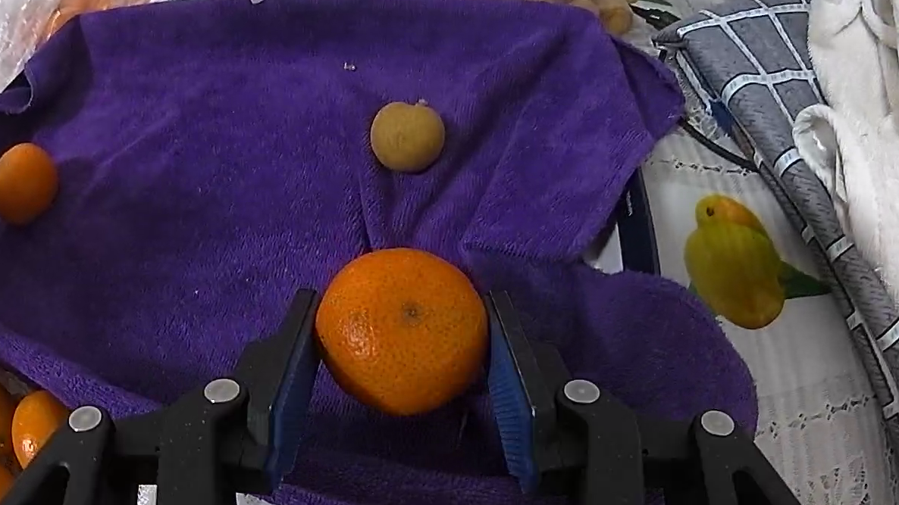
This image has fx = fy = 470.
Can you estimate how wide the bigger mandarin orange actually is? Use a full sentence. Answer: A gripper closing on the bigger mandarin orange needs an opening of about 0.037 m.
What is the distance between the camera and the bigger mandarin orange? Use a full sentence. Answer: The camera sees the bigger mandarin orange at a depth of 0.094 m.
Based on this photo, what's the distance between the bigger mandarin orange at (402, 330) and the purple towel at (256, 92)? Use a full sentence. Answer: distance from the bigger mandarin orange to the purple towel is roughly 0.164 m
